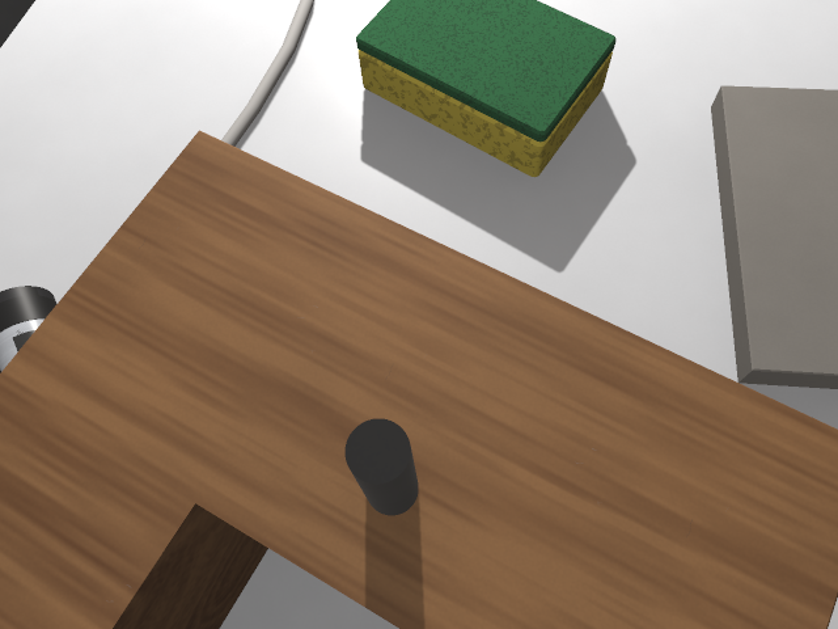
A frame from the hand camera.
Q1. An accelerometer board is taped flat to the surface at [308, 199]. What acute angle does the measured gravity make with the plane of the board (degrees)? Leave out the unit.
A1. 90

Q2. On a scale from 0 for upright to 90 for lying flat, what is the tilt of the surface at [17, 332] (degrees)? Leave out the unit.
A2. 82

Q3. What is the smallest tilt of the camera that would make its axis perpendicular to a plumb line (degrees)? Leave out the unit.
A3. 66

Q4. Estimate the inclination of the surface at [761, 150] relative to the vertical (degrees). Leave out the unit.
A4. 90

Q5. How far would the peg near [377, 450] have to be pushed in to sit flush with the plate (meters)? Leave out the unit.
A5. 0.04

